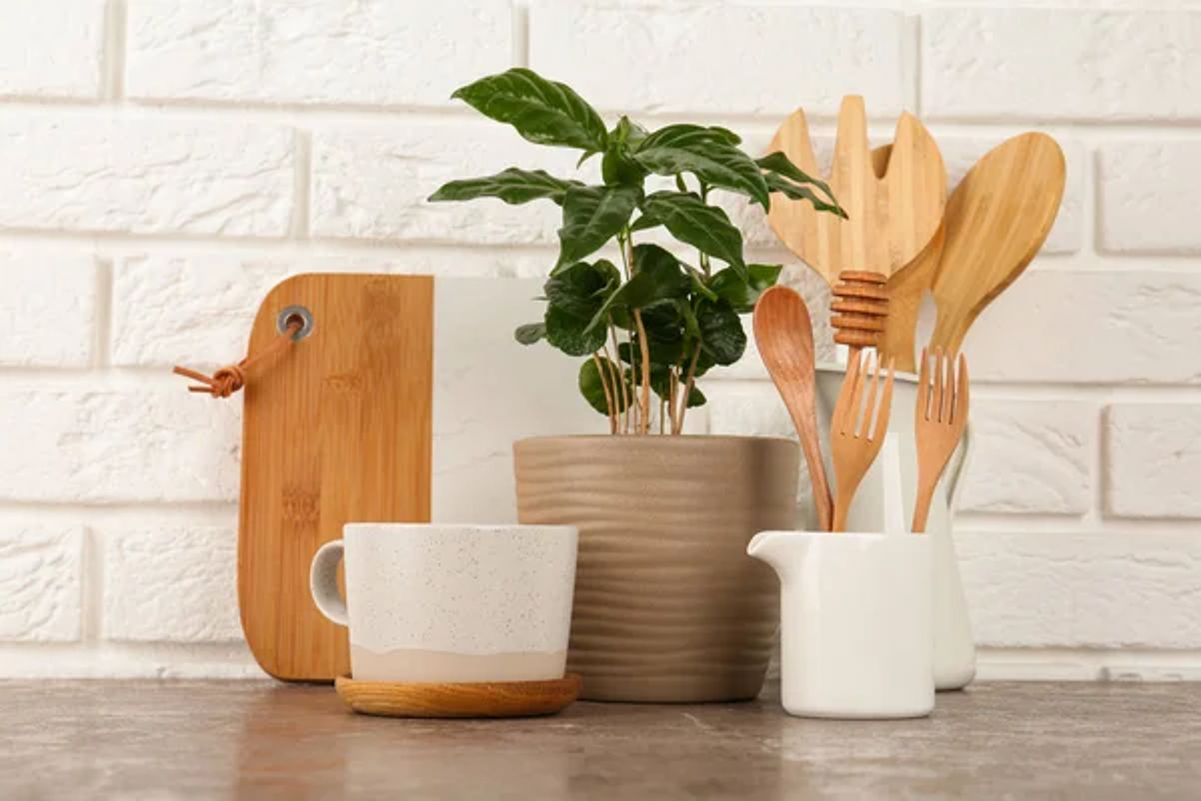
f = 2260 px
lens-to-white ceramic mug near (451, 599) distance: 93.8 cm
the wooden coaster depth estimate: 93.5 cm
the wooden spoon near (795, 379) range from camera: 101.1 cm
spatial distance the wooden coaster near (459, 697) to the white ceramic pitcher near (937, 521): 26.8 cm
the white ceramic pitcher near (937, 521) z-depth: 107.4 cm
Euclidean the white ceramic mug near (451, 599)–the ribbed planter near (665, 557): 10.8 cm
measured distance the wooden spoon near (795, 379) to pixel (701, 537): 8.3 cm
